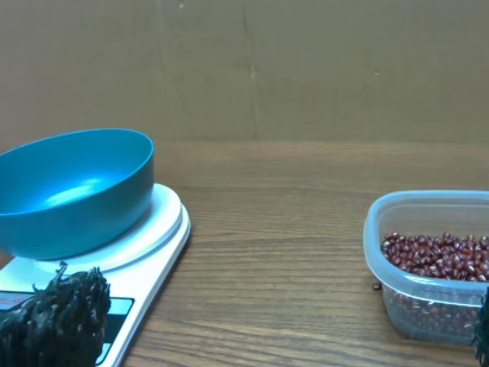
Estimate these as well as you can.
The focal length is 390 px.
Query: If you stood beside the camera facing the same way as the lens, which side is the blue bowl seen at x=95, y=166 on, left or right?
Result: Left.
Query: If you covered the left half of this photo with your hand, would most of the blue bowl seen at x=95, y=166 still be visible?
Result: No.
